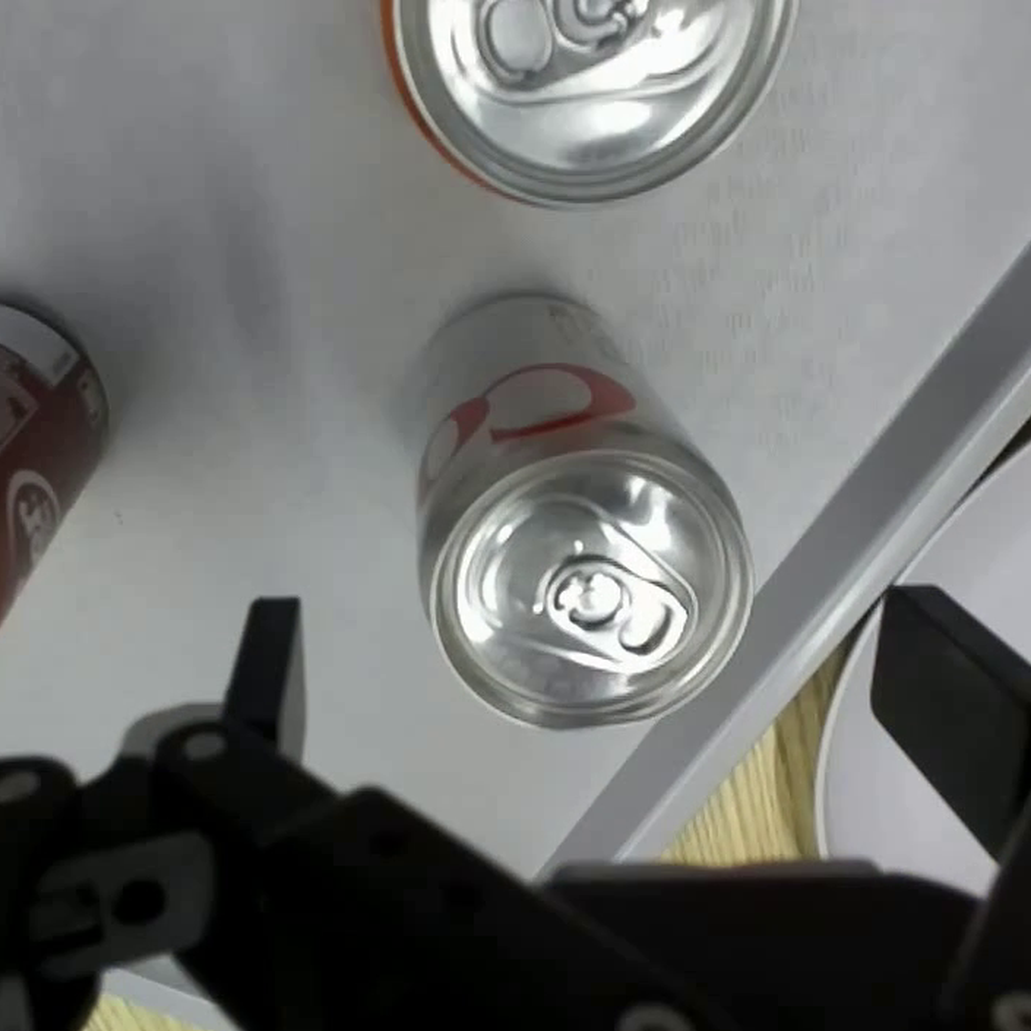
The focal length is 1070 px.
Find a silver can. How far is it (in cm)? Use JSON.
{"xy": [585, 553], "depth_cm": 17.6}
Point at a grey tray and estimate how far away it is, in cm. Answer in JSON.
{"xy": [155, 165], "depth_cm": 24.9}
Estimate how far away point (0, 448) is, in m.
0.201
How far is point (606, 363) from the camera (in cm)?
21.2
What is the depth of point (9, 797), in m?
0.104
